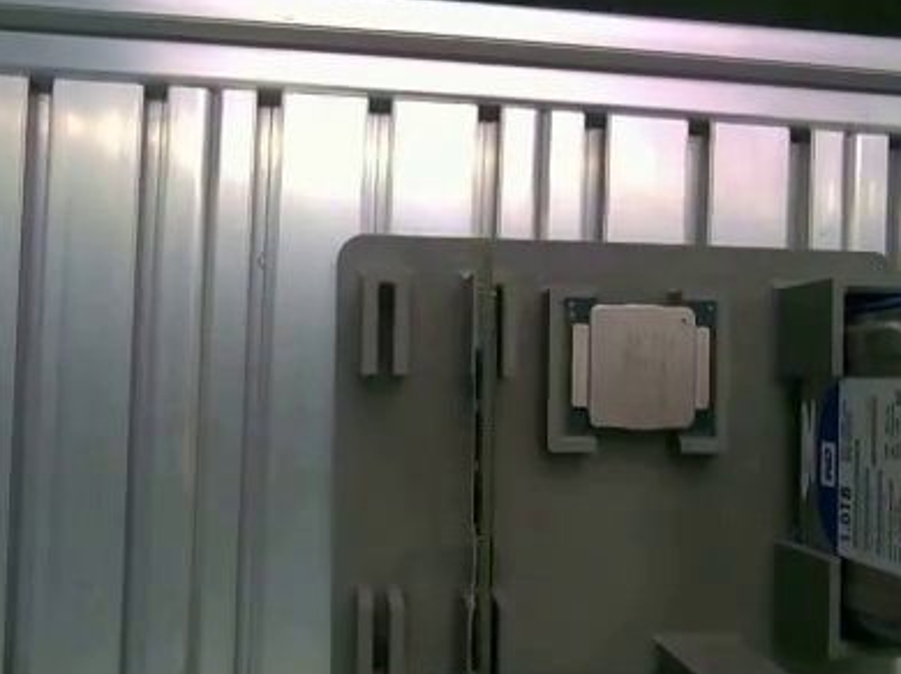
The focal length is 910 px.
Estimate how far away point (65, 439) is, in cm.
31.7
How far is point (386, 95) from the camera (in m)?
0.33
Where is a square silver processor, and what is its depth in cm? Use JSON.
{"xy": [643, 384], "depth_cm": 31.5}
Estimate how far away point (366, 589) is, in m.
0.32
